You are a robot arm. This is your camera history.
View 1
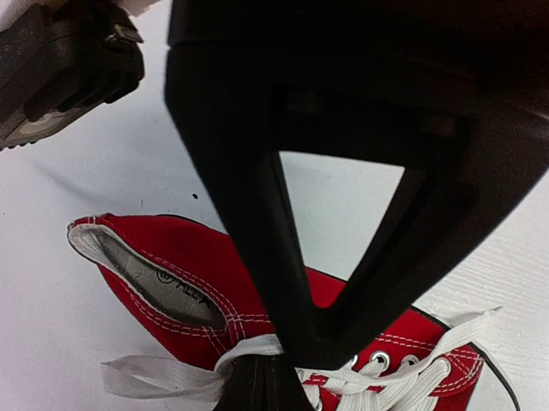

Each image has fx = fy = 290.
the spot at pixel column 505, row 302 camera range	13.8 centimeters
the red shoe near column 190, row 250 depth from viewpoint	13.3 centimeters
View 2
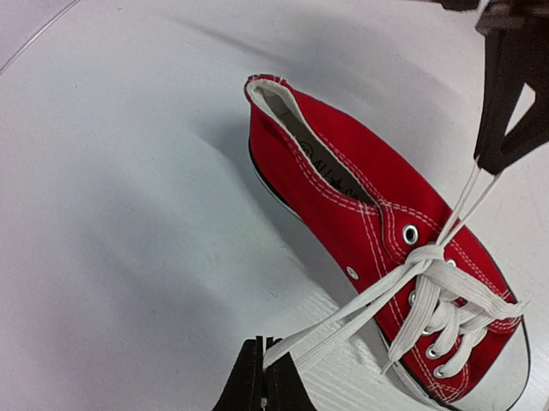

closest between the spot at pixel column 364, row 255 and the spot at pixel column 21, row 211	the spot at pixel column 364, row 255
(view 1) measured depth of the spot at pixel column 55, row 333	16.3 centimeters
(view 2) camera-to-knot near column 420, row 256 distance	10.8 centimeters
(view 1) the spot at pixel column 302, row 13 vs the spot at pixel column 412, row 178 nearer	the spot at pixel column 302, row 13
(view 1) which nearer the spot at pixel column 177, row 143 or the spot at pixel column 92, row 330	the spot at pixel column 92, row 330
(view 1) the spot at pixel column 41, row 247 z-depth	19.7 centimeters
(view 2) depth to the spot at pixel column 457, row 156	19.1 centimeters
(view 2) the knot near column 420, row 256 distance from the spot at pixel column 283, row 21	23.5 centimeters
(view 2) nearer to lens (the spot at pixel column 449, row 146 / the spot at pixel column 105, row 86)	the spot at pixel column 449, row 146
